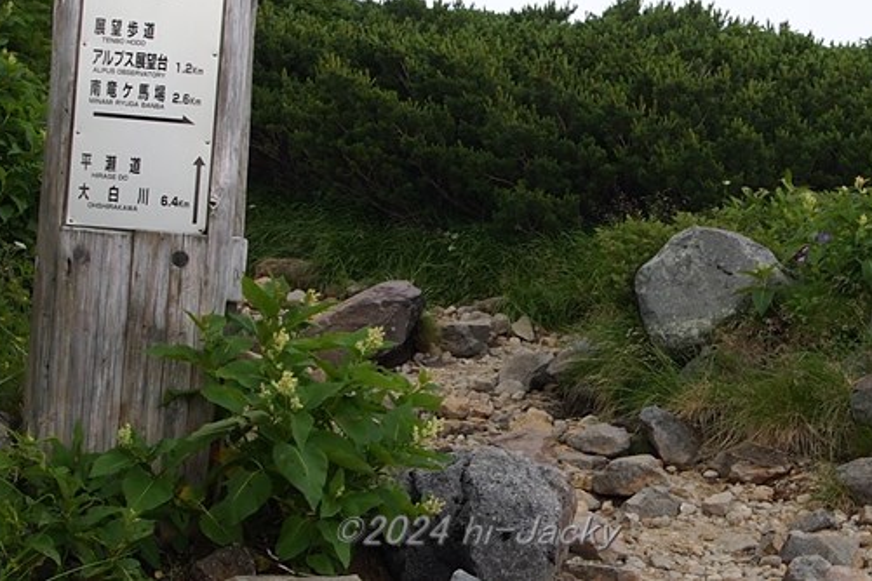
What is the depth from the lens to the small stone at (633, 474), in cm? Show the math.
Edges: (591, 491), (661, 462)
True size across the view ~ 33.5 cm
Size in pixels = sqrt((661 - 591)**2 + (491 - 462)**2) = 76 px
Focal length ~ 1540 px
Distance from the camera = focal length * true size / size in pixels = 1540 * 33.5 / 76 = 678.8 cm
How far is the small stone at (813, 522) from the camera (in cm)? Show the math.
Edges: (789, 527), (835, 518)
True size across the view ~ 19.4 cm
Size in pixels = sqrt((835 - 789)**2 + (527 - 518)**2) = 47 px
Distance from the camera = focal length * true size / size in pixels = 1540 * 19.4 / 47 = 635.7 cm
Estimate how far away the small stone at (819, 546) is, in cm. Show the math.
Edges: (782, 545), (859, 549)
True size across the view ~ 29.9 cm
Size in pixels = sqrt((859 - 782)**2 + (549 - 545)**2) = 77 px
Distance from the camera = focal length * true size / size in pixels = 1540 * 29.9 / 77 = 598.0 cm
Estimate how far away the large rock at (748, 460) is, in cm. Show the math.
Edges: (713, 461), (792, 466)
True size across the view ~ 36.1 cm
Size in pixels = sqrt((792 - 713)**2 + (466 - 461)**2) = 79 px
Distance from the camera = focal length * true size / size in pixels = 1540 * 36.1 / 79 = 703.7 cm
